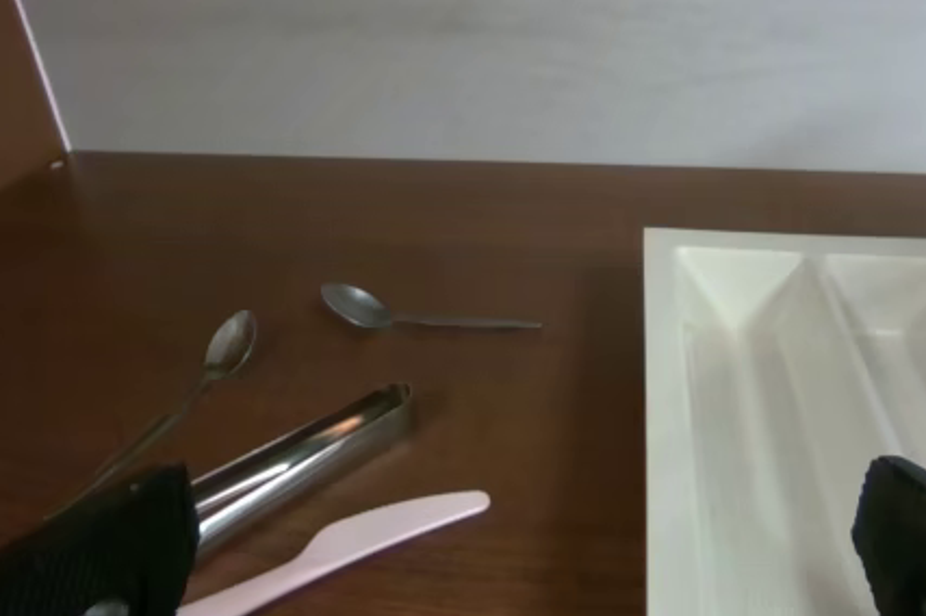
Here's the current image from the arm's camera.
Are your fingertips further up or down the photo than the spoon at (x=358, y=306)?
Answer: In the photo, the fingertips appear further down.
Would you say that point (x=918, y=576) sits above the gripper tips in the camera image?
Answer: Nope.
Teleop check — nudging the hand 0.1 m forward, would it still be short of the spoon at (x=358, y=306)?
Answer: yep
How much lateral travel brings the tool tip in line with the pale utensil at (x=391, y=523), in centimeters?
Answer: 5.9 cm left to line up with the pale utensil at (x=391, y=523).
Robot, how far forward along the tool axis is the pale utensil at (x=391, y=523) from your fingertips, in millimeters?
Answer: Around 144 mm to go.
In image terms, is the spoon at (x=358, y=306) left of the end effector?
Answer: yep
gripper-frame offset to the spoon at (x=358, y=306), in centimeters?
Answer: The TCP reaches the spoon at (x=358, y=306) after a tool-frame translation of 10.3 cm left, 14.3 cm down and 29.3 cm forward.
